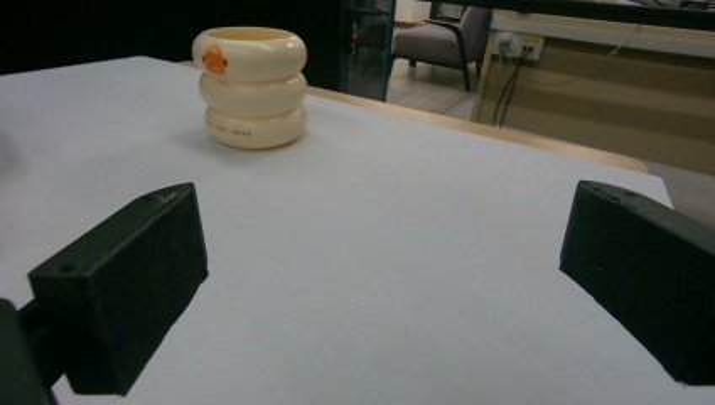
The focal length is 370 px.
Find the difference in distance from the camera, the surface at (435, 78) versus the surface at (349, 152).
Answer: 333.5 cm
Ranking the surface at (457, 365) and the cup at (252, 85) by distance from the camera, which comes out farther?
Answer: the cup at (252, 85)
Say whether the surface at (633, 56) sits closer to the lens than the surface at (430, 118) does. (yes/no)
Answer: no
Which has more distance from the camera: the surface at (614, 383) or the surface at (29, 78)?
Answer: the surface at (29, 78)
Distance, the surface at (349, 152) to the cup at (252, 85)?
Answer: 11.1 cm
